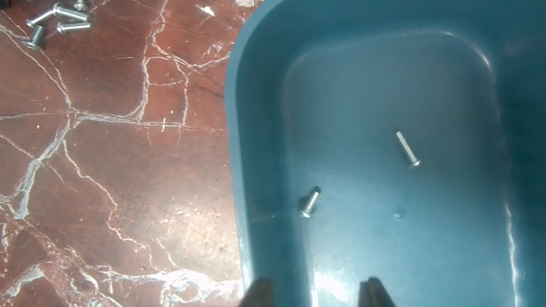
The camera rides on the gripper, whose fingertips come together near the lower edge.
left/right distance from the fingertips to the small silvery screw at column 411, row 158
=> That's 6.0 cm to the right.
How far should I advance the hand so its fingertips are level with the small silvery screw at column 411, row 158?
=> It's 10.3 cm.
